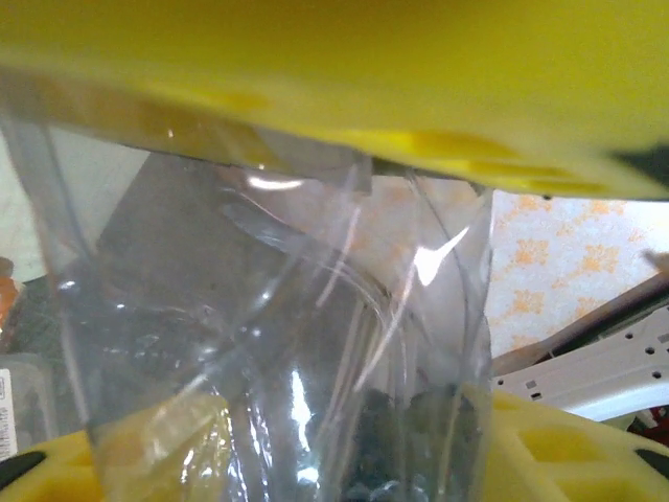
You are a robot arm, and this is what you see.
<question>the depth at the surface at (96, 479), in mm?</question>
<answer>60</answer>
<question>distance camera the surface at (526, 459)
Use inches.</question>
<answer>2.4</answer>
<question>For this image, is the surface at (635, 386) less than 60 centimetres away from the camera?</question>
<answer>Yes.</answer>
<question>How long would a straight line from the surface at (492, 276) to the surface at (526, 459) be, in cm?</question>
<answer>66.5</answer>
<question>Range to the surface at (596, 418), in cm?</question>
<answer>33.7</answer>
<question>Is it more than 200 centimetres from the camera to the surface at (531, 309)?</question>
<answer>No.</answer>
